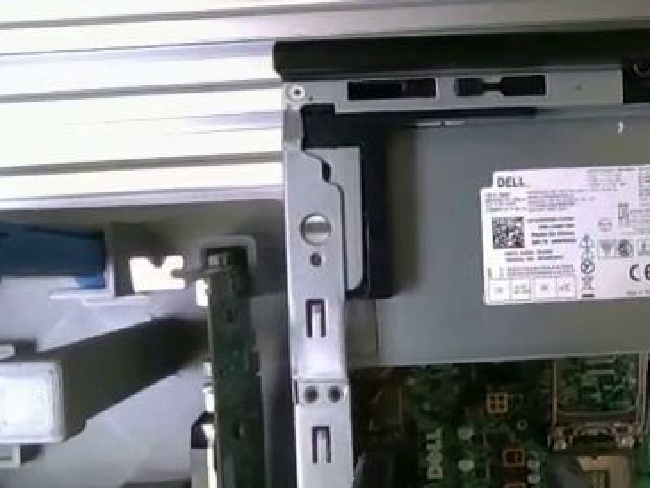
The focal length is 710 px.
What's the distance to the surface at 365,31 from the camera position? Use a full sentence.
From the viewpoint of this photo, the surface at 365,31 is 38.2 centimetres away.
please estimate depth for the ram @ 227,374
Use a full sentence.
The distance from the camera to the ram @ 227,374 is 32.1 centimetres.
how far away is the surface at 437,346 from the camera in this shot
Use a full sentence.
The distance from the camera to the surface at 437,346 is 22.3 centimetres.
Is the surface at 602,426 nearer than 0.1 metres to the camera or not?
no
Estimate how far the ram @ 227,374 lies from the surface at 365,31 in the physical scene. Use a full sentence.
Measured in 3D, the distance from the surface at 365,31 to the ram @ 227,374 is 19.5 centimetres.
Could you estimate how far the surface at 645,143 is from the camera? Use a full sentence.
From where the picture was taken, the surface at 645,143 is about 21.5 centimetres away.
